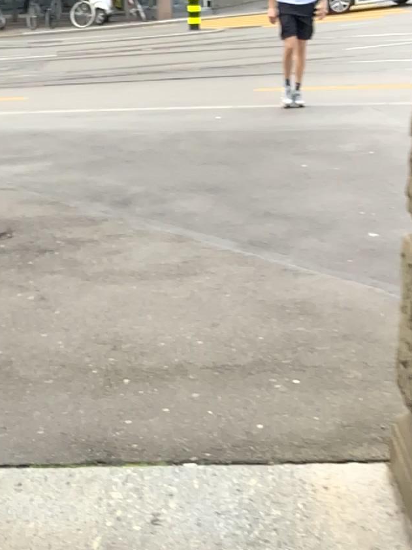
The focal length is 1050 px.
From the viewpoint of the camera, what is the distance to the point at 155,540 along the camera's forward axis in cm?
280

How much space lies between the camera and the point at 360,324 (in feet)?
14.7

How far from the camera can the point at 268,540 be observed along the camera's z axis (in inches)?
109

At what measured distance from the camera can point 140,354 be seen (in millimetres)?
4180

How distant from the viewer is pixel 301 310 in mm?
4660

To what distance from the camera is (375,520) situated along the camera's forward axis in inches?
113
